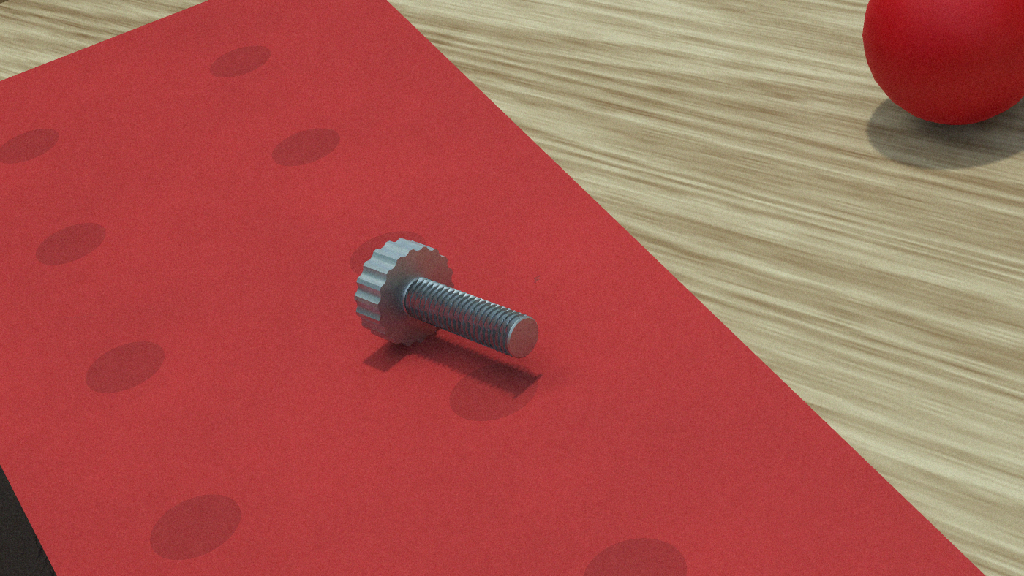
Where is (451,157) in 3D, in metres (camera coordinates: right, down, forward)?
(-0.013, -0.029, 0.396)

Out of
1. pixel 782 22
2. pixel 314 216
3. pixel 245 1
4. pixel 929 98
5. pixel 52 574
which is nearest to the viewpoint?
pixel 52 574

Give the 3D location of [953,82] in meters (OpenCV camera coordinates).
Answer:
(0.084, -0.039, 0.341)

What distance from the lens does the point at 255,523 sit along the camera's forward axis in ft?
1.010

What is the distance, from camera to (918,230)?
1.098 feet

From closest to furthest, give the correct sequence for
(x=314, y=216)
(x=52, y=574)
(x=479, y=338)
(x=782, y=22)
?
(x=52, y=574) → (x=479, y=338) → (x=314, y=216) → (x=782, y=22)

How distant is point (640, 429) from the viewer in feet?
1.000

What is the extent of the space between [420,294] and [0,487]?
127 mm

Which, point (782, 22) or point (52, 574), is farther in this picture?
point (782, 22)

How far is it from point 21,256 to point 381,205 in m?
0.085

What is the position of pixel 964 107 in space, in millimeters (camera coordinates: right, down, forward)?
(87, -35, 346)

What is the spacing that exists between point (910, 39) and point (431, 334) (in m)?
0.107

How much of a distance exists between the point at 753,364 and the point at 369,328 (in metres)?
0.072

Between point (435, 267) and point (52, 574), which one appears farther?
point (435, 267)

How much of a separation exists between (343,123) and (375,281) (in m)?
0.098

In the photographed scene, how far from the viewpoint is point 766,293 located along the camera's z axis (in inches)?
12.98

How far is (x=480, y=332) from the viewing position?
0.320 metres

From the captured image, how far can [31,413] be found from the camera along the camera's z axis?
35.1cm

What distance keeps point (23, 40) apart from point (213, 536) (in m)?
0.246

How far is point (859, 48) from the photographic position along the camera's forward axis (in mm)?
396

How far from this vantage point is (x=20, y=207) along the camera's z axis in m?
0.424

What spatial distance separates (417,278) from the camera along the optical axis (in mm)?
334

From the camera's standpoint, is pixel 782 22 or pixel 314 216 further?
pixel 782 22
